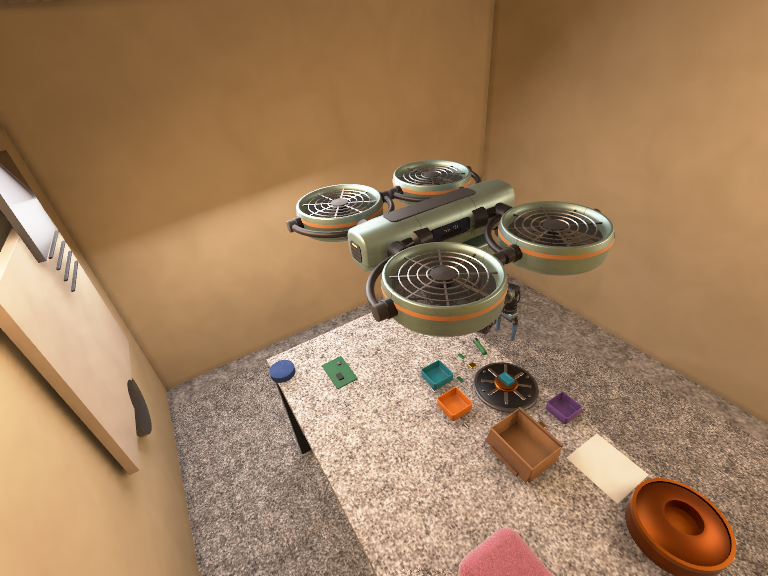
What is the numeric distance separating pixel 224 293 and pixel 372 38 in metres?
1.97

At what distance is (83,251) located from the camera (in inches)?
85.38

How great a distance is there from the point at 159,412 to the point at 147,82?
1.89 meters

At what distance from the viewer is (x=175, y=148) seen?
7.123 feet

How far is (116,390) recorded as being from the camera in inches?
63.37

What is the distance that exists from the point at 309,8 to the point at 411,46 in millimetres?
745

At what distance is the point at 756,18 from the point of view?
1717 millimetres

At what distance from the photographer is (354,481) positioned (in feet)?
4.66

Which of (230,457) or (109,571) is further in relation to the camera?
(230,457)

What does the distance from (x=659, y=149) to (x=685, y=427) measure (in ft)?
5.42

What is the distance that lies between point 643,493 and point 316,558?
149.4cm

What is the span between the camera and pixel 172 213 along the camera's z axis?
7.607 ft

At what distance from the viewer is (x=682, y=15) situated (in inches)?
75.94

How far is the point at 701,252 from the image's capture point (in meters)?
2.24

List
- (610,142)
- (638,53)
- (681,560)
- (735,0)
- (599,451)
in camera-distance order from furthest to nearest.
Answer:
1. (610,142)
2. (638,53)
3. (735,0)
4. (599,451)
5. (681,560)

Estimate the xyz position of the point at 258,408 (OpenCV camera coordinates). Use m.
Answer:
(-0.866, 0.832, 2.652)

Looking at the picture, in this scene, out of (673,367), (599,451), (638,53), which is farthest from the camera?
(673,367)

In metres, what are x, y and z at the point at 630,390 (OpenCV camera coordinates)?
(1.627, 0.676, 2.535)

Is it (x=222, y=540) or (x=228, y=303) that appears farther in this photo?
(x=228, y=303)

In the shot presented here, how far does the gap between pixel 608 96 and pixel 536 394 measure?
192.7 cm

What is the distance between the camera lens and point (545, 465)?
1368 mm

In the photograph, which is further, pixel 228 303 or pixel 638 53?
pixel 228 303

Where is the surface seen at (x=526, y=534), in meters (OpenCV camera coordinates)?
(0.459, 0.794, 1.237)
